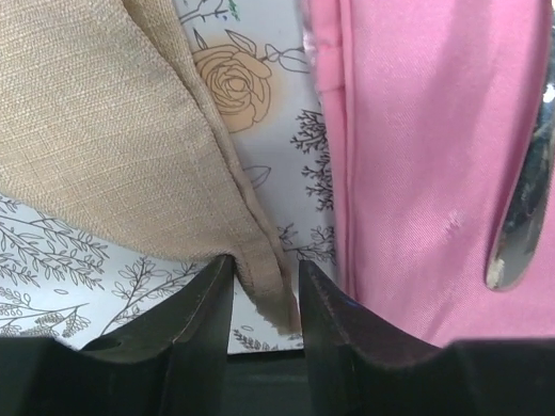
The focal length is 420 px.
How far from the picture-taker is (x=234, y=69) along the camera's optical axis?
120 millimetres

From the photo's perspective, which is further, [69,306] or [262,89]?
[69,306]

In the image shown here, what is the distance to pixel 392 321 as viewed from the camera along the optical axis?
0.150m

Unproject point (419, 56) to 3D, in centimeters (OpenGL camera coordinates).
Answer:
(3.4, 3.7, -10.2)

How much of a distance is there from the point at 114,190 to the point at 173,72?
0.045m

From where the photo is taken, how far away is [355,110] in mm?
110

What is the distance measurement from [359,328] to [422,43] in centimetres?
6.8

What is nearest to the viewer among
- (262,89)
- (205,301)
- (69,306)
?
(205,301)

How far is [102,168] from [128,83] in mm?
30

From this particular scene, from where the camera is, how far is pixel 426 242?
0.440 ft

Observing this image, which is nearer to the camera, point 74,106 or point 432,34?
point 432,34

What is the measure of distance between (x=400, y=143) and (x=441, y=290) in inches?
2.47

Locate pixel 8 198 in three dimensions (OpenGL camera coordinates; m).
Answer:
(-0.098, 0.003, -0.149)

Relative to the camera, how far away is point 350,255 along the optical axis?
0.137 meters

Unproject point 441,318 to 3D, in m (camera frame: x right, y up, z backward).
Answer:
(0.061, -0.041, -0.155)

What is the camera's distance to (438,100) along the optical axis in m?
0.110

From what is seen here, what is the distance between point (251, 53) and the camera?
0.118 meters

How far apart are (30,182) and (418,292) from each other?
13.6cm

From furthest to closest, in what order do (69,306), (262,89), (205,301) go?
1. (69,306)
2. (262,89)
3. (205,301)

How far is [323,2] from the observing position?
0.336 ft

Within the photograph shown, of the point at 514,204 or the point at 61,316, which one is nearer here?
the point at 514,204

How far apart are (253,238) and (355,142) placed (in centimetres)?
5.2

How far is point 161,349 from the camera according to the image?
0.068 meters
